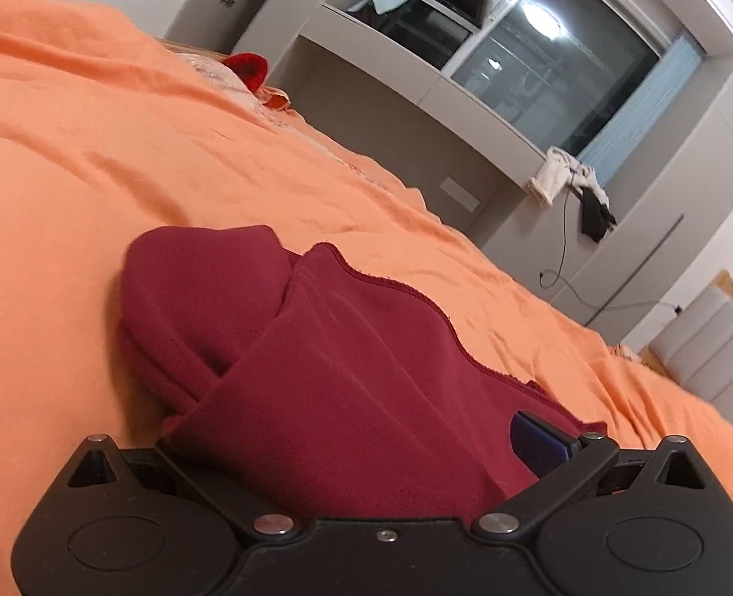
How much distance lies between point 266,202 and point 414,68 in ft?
4.818

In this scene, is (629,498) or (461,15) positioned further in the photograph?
(461,15)

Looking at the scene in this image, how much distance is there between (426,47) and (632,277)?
1.781 metres

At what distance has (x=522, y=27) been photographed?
6.095 ft

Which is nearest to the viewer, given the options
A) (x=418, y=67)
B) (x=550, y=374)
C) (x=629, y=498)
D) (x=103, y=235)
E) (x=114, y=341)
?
(x=629, y=498)

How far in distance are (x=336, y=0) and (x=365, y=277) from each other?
71.46 inches

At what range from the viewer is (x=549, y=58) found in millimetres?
1931

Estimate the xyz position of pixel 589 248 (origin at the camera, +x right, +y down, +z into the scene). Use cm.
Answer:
(106.0, -25.2, 161.3)

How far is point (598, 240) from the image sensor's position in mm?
1578

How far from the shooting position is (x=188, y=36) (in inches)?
55.83

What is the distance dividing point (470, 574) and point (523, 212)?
5.823 feet

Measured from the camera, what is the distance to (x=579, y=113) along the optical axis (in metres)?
2.057

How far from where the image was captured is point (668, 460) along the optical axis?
0.064m

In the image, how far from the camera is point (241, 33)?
173.1 cm

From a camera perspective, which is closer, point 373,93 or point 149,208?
point 149,208

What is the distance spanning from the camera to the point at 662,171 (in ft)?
4.534

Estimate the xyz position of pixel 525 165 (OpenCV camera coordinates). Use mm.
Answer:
(699, -601, 1547)
